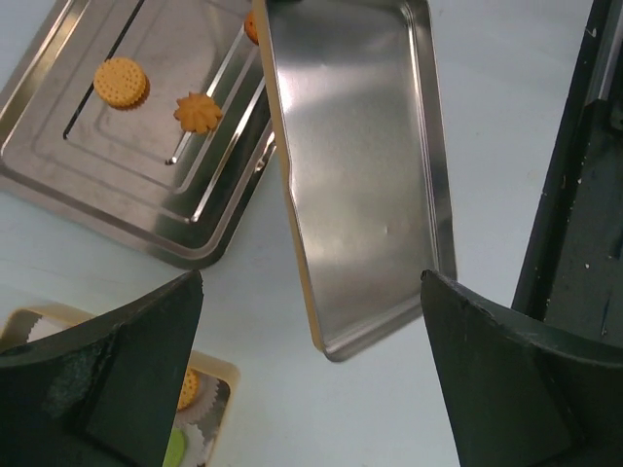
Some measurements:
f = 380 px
Find which of the spot at x=164, y=282 and the spot at x=439, y=168 lies farther from the camera. Tell me briefly.
=> The spot at x=164, y=282.
Find which of the spot at x=348, y=126 and the spot at x=270, y=186 lies farther from the camera. Tell me briefly.
=> The spot at x=270, y=186.
The spot at x=139, y=161 is how far from the spot at x=270, y=186? Tell me briefly.
=> It's about 129 millimeters.
